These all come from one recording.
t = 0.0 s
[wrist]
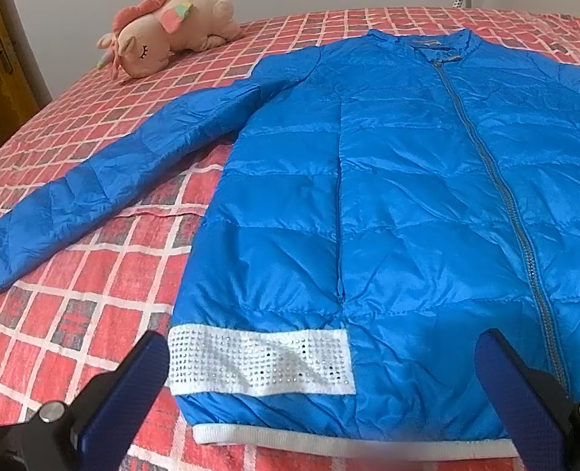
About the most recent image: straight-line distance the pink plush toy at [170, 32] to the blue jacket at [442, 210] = 25.0 inches.
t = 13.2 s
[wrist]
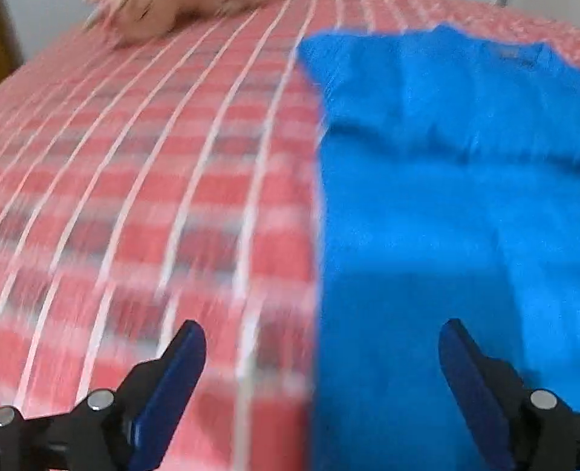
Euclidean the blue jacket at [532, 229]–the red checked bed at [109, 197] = 12.2 inches.
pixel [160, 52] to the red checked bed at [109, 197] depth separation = 7.6 inches.
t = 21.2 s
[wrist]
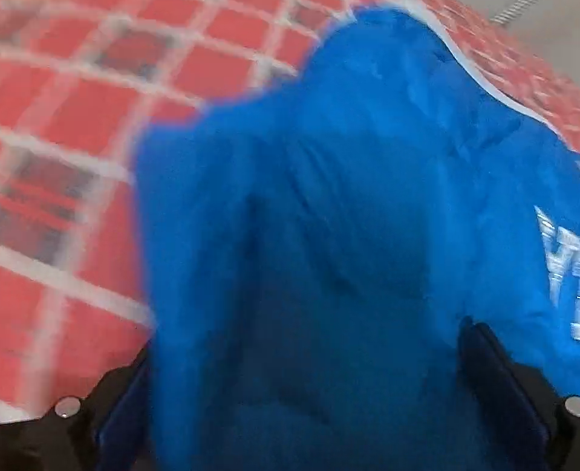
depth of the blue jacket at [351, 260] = 4.5 inches.
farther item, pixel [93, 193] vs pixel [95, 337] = Pixel [93, 193].
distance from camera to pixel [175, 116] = 6.4 inches.
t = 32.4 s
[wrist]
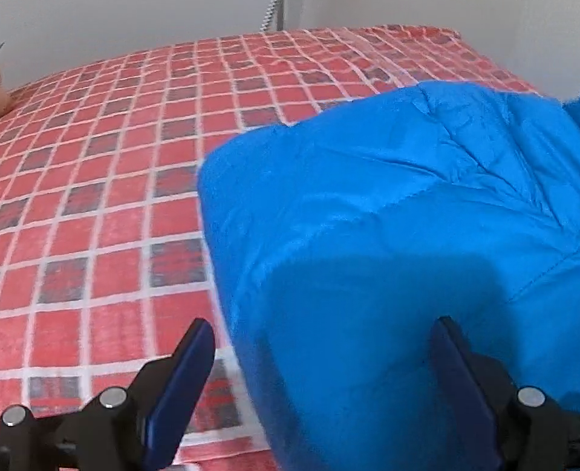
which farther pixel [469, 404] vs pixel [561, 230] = Pixel [561, 230].
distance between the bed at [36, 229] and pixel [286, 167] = 10.6 inches.
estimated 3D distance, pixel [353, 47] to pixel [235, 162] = 21.9 inches.
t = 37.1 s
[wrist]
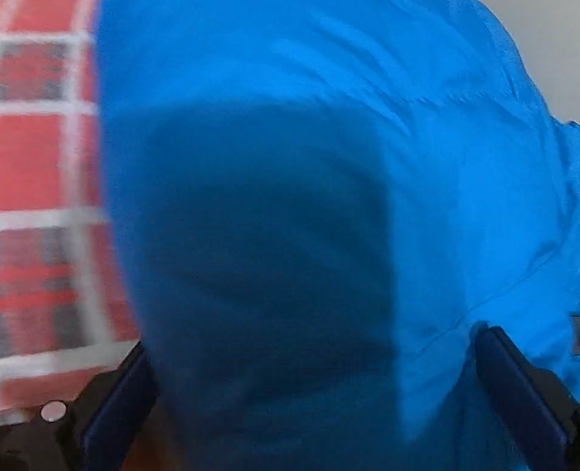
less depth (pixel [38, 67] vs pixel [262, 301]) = Pixel [262, 301].
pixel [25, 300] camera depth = 3.8 inches.
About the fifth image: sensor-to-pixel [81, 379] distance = 3.8 inches.
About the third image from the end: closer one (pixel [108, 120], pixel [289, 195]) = Pixel [289, 195].
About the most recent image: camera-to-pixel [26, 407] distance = 3.2 inches.
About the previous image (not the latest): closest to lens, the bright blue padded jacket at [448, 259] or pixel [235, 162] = The bright blue padded jacket at [448, 259].
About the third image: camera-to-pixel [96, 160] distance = 5.4 inches.
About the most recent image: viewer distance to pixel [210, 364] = 3.1 inches.
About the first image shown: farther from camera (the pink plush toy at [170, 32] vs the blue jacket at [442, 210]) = The pink plush toy.
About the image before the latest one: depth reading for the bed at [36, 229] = 11.4 inches.
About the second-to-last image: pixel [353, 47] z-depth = 24.2 inches.
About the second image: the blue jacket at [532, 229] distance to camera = 8.0 inches.
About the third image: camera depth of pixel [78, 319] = 4.3 inches.
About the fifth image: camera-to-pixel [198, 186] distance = 3.3 inches.
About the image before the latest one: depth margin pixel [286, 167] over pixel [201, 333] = 2.2 inches.
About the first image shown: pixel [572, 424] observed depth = 2.2 inches.
